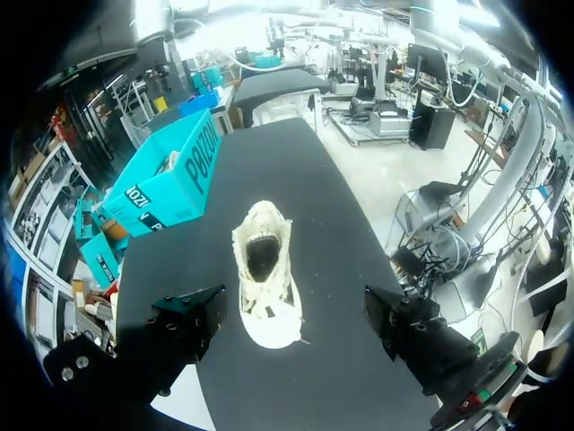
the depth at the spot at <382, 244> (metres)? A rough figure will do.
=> Depth: 1.03 metres.
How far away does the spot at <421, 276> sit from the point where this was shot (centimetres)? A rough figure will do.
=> Depth: 82 centimetres.
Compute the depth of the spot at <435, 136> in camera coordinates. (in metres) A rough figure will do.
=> It's roughly 1.47 metres from the lens.
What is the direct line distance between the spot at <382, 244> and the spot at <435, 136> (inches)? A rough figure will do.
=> Close to 61 inches.
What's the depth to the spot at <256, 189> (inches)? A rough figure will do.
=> About 19 inches.
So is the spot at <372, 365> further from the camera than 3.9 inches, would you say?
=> Yes.
